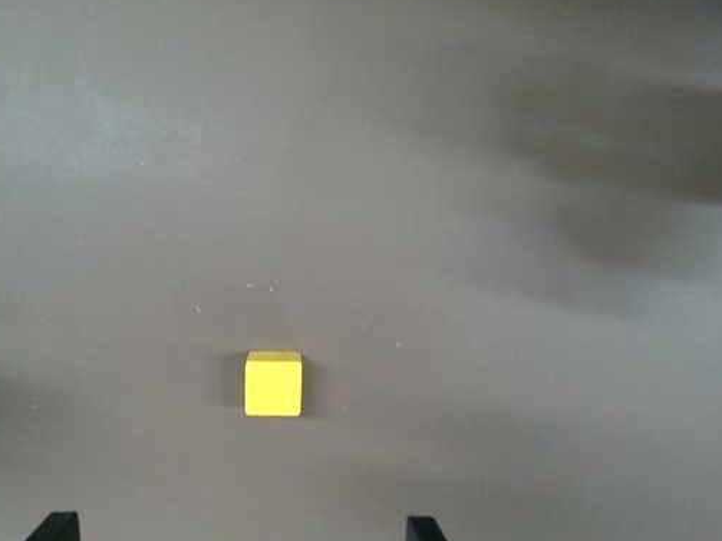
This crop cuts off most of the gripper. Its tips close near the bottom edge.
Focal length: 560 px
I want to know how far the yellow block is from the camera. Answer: Maybe 19.1 inches.
